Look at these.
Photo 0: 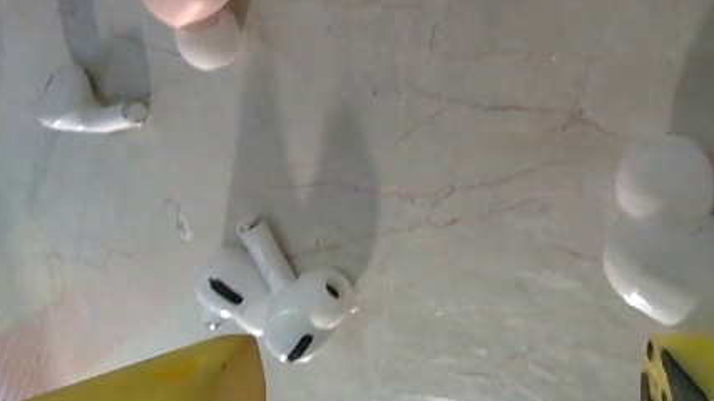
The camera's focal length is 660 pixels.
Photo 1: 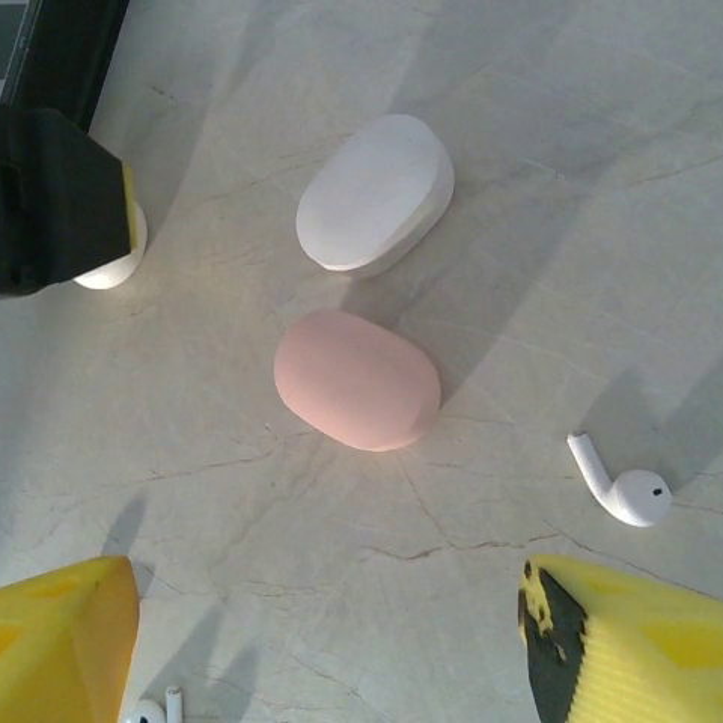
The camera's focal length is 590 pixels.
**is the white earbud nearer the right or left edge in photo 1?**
right

